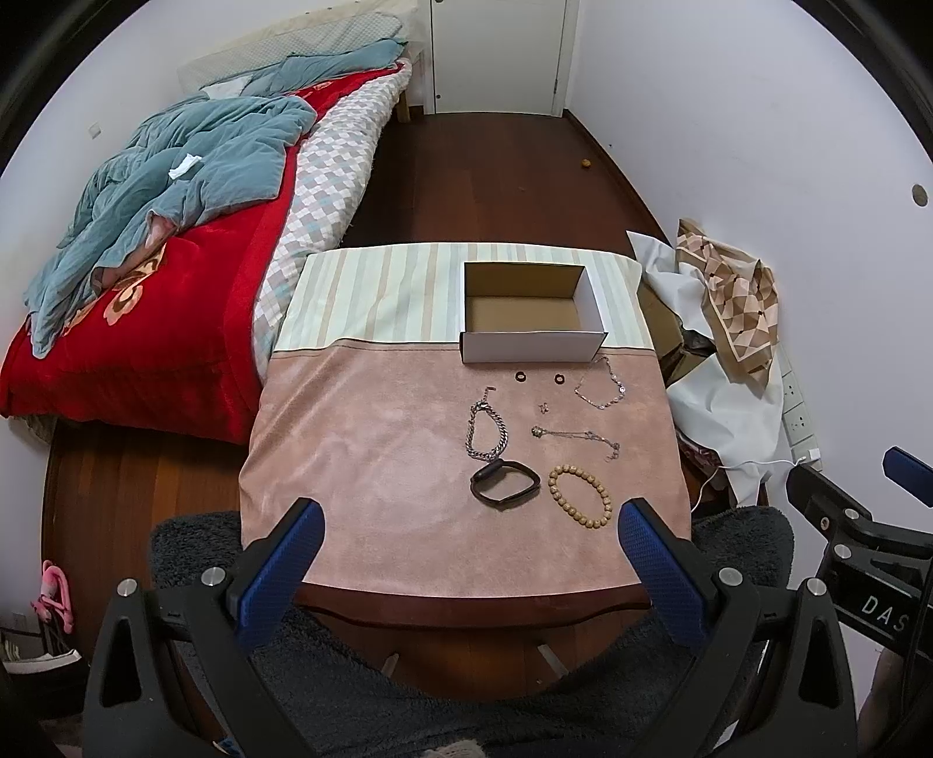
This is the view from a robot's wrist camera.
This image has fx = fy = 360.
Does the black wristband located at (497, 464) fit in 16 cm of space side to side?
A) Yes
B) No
A
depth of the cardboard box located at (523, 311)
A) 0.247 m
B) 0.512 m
B
